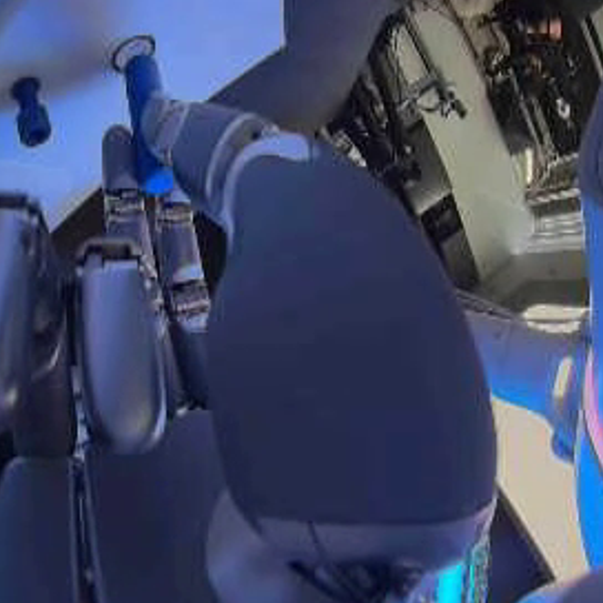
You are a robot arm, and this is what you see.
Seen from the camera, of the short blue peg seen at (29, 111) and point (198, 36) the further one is point (198, 36).
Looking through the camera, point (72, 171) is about 14.7 centimeters away.
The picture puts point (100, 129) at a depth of 13.2 centimeters.
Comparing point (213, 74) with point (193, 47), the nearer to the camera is point (193, 47).
